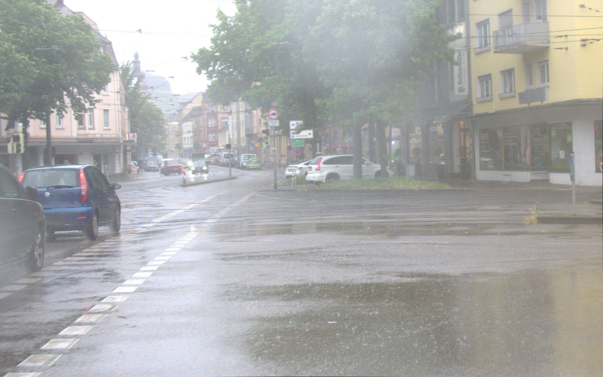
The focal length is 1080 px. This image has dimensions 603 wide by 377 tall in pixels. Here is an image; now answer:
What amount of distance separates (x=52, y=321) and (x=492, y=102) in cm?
4646

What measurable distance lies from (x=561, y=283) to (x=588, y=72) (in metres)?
31.8

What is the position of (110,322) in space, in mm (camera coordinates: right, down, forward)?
(-1858, 1349, 10597)

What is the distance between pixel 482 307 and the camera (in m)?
11.3

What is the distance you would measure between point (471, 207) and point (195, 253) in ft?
51.1

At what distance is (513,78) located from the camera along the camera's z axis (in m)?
52.4

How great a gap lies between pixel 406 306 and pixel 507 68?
42.8 metres

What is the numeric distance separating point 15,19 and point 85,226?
6211 cm

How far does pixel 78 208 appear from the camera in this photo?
19.9m

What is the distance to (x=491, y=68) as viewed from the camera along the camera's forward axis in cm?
5495

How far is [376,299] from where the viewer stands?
11.9 m

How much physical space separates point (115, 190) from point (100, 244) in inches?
101

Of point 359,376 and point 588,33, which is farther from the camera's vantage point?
point 588,33

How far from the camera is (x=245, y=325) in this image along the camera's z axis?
1023 cm

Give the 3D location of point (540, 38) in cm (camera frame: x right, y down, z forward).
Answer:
(1019, -614, 4557)

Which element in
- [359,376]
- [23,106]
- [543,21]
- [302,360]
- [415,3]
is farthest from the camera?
[23,106]

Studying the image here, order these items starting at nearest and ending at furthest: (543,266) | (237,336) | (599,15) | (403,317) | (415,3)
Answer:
(237,336) < (403,317) < (543,266) < (599,15) < (415,3)

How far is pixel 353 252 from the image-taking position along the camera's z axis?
55.9 ft

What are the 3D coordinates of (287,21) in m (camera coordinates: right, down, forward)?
(-0.63, -8.87, 58.99)

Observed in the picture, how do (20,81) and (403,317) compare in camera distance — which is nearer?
(403,317)

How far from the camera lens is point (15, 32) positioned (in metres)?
78.2

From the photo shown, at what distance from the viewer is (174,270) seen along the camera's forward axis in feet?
48.8

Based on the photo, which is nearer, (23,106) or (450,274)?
(450,274)
